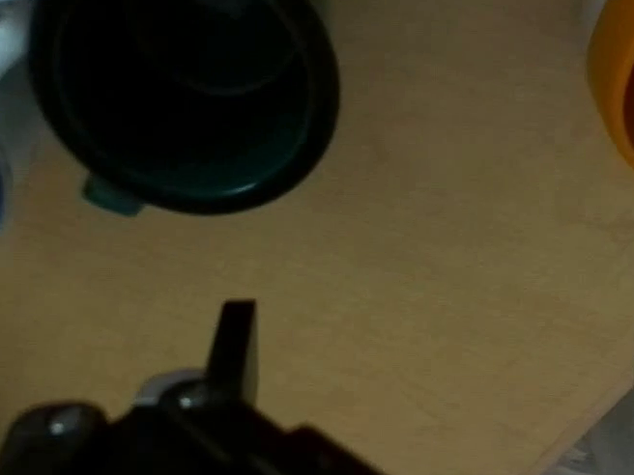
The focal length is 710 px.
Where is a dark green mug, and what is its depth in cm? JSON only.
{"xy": [185, 62], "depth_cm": 31.6}
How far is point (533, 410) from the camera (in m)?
0.47
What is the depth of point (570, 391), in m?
0.45
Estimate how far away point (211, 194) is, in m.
0.26
